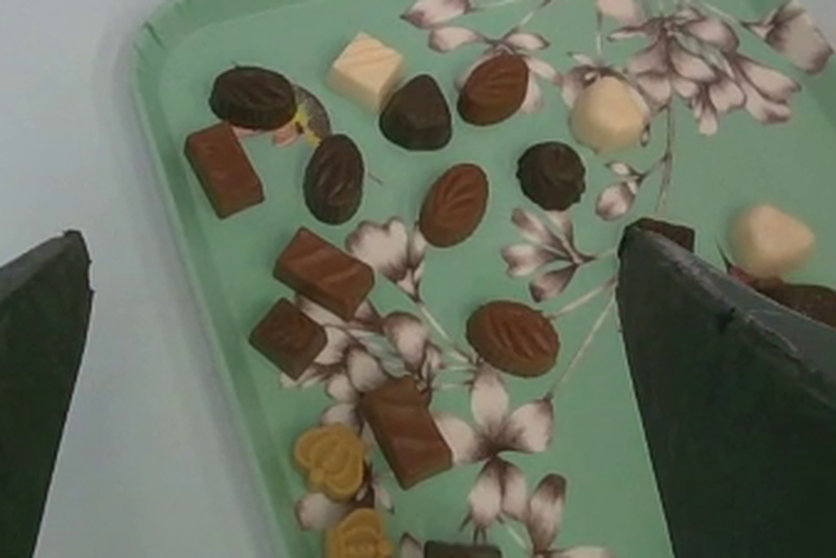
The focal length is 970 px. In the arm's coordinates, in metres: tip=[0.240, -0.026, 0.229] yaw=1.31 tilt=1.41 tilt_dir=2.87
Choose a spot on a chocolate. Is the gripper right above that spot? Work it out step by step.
Chocolate: at (214, 152)
Going straight down, the gripper lands at: (301, 507)
Gap right in the image ~ -0.039 m
Gap up in the image ~ 0.130 m
Image right, in the arm's axes = (cos(yaw), sin(yaw)) = (cos(1.31), sin(1.31)) = (0.258, 0.966)
Image up, in the arm's axes = (-sin(yaw), cos(yaw)) = (-0.966, 0.258)
Move = gap right * image right + gap up * image up = -0.039 * (0.258, 0.966) + 0.130 * (-0.966, 0.258) = (-0.136, -0.004) m
Target = tip + move = (0.240, -0.026) + (-0.136, -0.004) = (0.104, -0.030) m
Distance to move = sqrt((-0.136)**2 + (-0.004)**2) = 0.136 m
Lined up (within 0.02 m)? 0.136 >= 0.02, so no
